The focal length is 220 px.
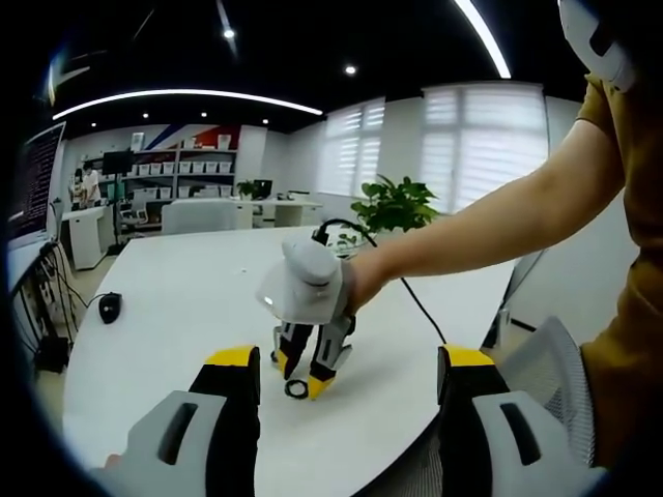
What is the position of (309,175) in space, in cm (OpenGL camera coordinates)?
(-65.3, 168.8, -442.3)

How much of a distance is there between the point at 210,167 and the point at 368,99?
136.28 inches

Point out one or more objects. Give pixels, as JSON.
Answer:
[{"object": "windows", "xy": [456, 144]}]

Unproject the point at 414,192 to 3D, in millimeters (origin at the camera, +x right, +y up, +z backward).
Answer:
(342, 288, -935)

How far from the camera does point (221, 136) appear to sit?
3.914 meters

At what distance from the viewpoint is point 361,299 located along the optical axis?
0.735 feet

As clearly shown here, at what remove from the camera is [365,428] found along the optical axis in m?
0.204

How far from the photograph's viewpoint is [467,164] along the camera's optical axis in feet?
6.502

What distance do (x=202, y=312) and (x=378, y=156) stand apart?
123.56 inches

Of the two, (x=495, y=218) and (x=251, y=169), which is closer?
(x=495, y=218)

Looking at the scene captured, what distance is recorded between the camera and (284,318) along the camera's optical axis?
176mm

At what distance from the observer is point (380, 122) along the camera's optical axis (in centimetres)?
289.6

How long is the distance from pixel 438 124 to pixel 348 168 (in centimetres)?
173.1

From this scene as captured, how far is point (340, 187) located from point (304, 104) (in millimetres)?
2075

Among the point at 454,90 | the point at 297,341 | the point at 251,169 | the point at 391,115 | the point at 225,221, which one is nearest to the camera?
the point at 297,341

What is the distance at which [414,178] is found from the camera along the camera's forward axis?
2.535 metres

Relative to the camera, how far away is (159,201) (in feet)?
10.537

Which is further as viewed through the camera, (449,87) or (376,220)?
(449,87)
